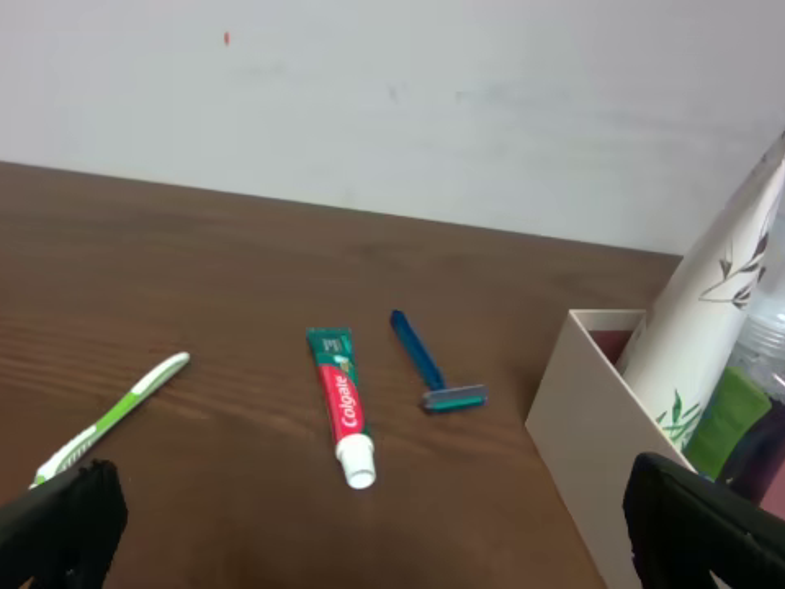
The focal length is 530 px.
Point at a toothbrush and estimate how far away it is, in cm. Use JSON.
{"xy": [167, 368], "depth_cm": 34.6}
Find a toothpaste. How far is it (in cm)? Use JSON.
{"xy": [331, 341], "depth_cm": 38.6}
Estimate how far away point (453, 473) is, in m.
0.311
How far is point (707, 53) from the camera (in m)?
0.505
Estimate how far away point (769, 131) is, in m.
0.534
